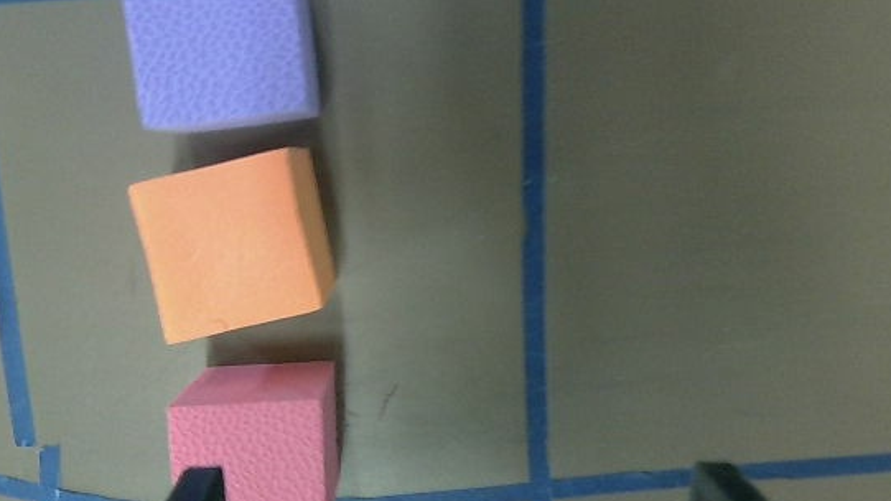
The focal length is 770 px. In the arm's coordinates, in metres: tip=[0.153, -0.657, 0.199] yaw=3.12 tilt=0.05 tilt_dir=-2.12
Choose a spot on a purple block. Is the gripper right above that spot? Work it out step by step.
Purple block: at (218, 23)
Where the gripper would land: (426, 304)
Gap right in the picture ~ -0.072 m
Gap up in the picture ~ 0.110 m
Picture right, in the arm's axes = (cos(yaw), sin(yaw)) = (cos(3.12), sin(3.12)) = (-1.000, 0.022)
Picture up, in the arm's axes = (-sin(yaw), cos(yaw)) = (-0.022, -1.000)
Move = gap right * picture right + gap up * picture up = -0.072 * (-1.000, 0.022) + 0.110 * (-0.022, -1.000) = (0.070, -0.112) m
Goal = tip + move = (0.153, -0.657) + (0.070, -0.112) = (0.223, -0.769) m
Distance to move = sqrt(0.070**2 + (-0.112)**2) = 0.132 m
Lined up (within 0.02 m)? 0.132 >= 0.02, so no
